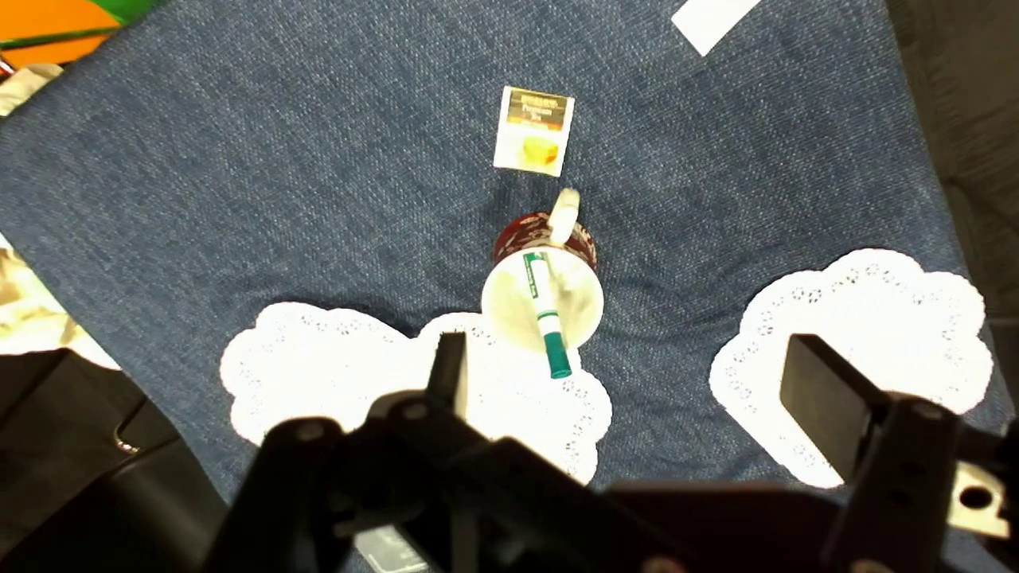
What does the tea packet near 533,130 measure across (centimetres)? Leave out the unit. 5.7
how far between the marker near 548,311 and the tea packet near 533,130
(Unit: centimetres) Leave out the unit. 14.8
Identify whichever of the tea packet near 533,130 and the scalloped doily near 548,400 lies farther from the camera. scalloped doily
